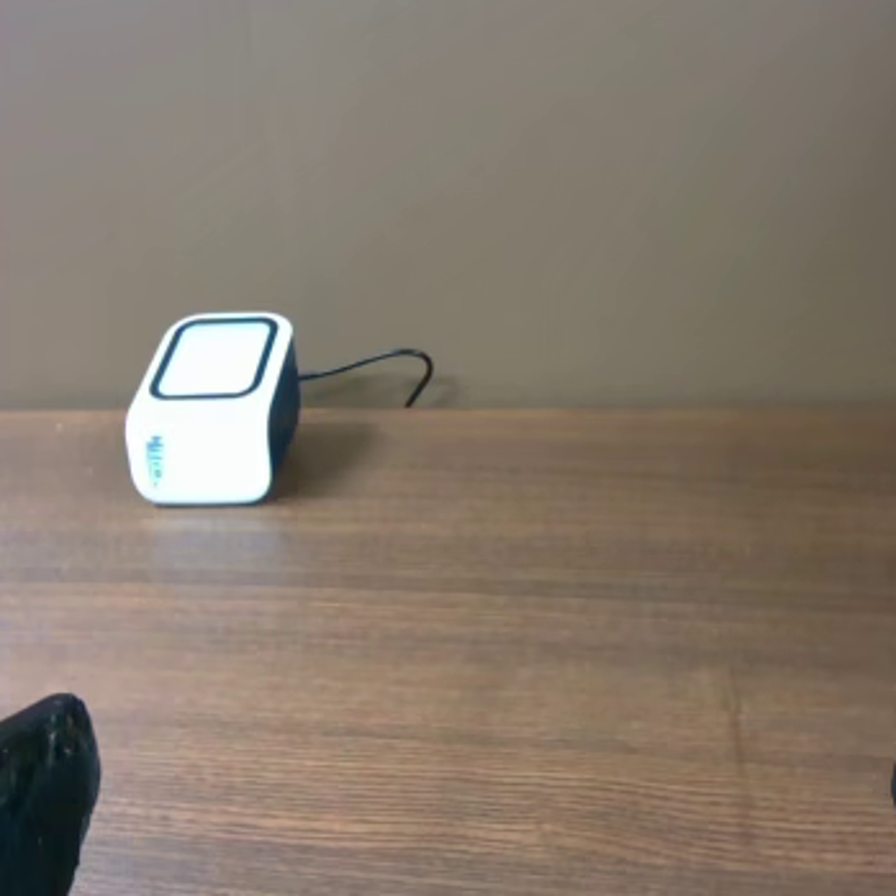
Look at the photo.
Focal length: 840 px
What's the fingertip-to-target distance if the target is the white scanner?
~44.6 centimeters
